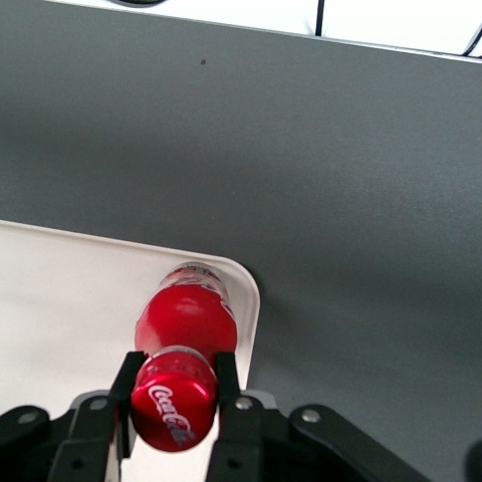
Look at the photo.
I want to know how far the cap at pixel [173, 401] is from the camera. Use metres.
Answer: The cap at pixel [173, 401] sits about 0.118m away.
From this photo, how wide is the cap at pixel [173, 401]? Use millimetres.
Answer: About 26mm across.
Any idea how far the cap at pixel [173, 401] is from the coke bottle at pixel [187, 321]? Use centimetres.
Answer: Looks like 4.8cm.
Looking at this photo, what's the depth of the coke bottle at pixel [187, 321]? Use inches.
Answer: About 6.4in.
